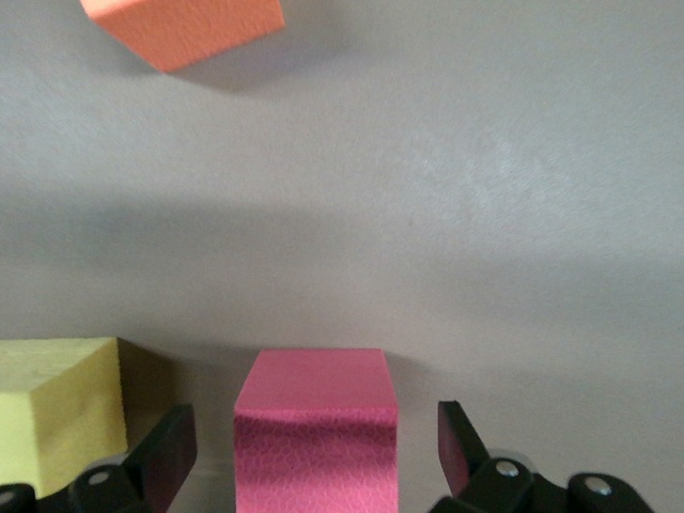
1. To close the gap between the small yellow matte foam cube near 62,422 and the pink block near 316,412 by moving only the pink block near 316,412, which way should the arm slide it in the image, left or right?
Left
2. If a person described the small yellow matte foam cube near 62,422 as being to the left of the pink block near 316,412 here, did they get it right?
Yes
